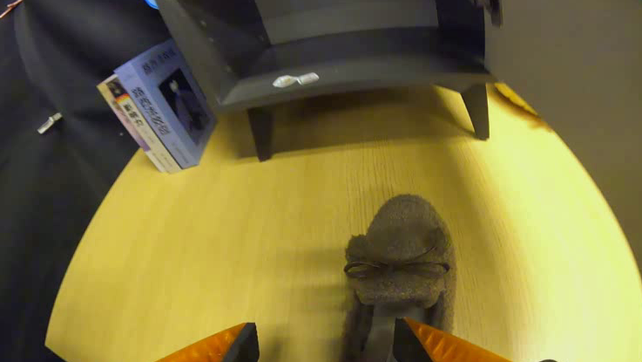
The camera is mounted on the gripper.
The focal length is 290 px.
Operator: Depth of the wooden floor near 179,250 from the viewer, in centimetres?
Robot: 33.1 cm
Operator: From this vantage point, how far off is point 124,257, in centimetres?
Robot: 36.0 cm
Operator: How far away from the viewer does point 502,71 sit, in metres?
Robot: 0.229 m
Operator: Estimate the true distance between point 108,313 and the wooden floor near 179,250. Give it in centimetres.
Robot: 18.4 cm
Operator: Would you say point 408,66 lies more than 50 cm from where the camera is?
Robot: no
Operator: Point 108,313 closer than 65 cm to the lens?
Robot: yes
